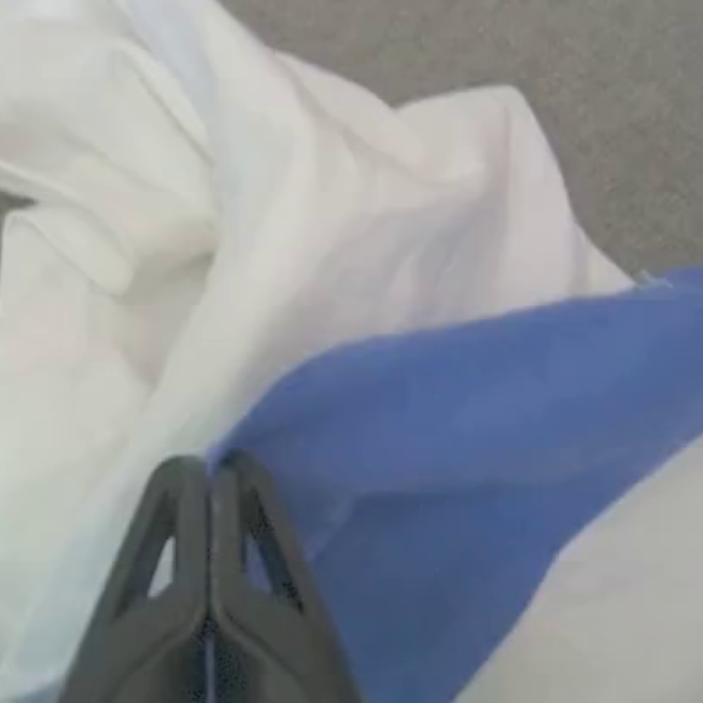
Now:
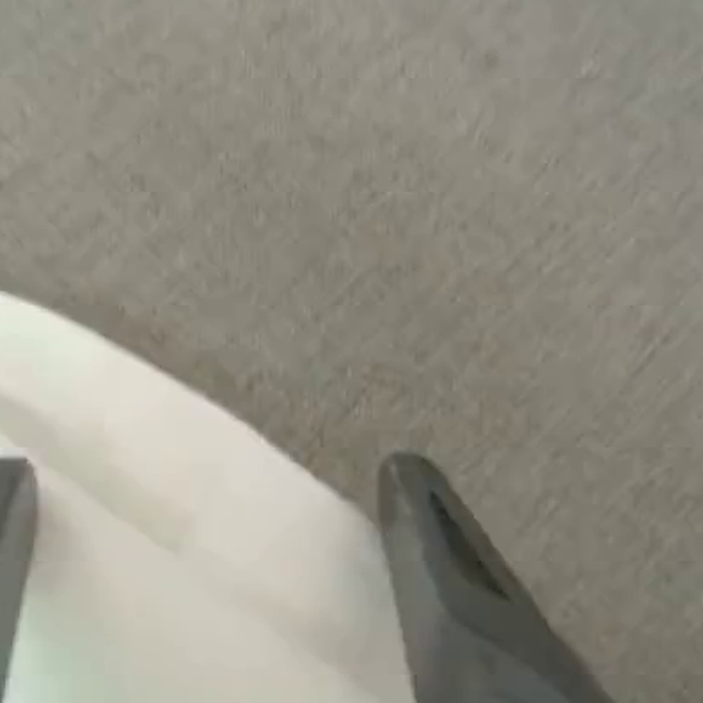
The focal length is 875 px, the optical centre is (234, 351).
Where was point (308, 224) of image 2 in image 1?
hidden
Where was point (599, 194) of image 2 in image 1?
[350, 70]
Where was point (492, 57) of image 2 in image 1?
out of view
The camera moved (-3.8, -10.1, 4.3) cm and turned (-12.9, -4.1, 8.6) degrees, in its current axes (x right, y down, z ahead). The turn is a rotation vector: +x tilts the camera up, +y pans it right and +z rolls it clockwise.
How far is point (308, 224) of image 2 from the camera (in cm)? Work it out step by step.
In image 1: hidden, so can't triangulate
Estimated depth ~ 16.6 cm
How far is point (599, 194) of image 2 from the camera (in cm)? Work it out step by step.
In image 1: (350, 70)
Lens distortion: small
Corrected for the turn = (350, 70) rotated by (12.9, 4.1, -8.6) degrees = (366, -195)
Parallax in y = -195 - 194 = -389 px
Pixels from centre = -195 - 351 = -546 px
Depth = (focal length * move down - pixels from centre * move ahead) / parallax = (875 * (-10.1) - (-546) * 4.3) / (-389) = (-8837.5 - (-2347.8)) / (-389) = -6489.7 / (-389) = 16.7 cm
